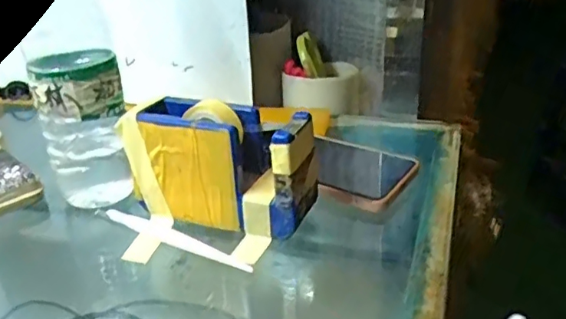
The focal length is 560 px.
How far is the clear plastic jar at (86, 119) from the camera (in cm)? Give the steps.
Opposite edges: (71, 51), (95, 208)
Physical size ~ 12.3 cm
Apparent size = sqrt((95 - 71)**2 + (208 - 51)**2) = 159 px
Depth = focal length * physical size / apparent size = 560 * 12.3 / 159 = 43.3 cm
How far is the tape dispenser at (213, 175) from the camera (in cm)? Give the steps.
Opposite edges: (115, 126), (328, 126)
Physical size ~ 15.1 cm
Apparent size = 328 - 115 = 213 px
Depth = focal length * physical size / apparent size = 560 * 15.1 / 213 = 39.7 cm
